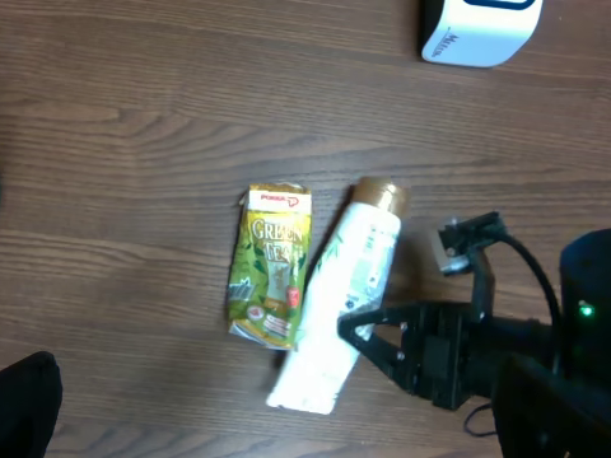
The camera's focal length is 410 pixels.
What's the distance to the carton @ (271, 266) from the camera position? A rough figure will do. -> 34cm, roughly.
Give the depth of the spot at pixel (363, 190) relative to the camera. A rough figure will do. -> Estimated at 37cm.
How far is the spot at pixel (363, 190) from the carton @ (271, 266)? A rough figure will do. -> roughly 11cm
